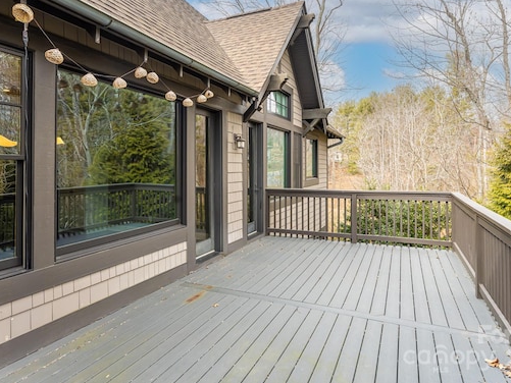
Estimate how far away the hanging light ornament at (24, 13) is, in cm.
208.3
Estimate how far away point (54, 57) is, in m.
2.361
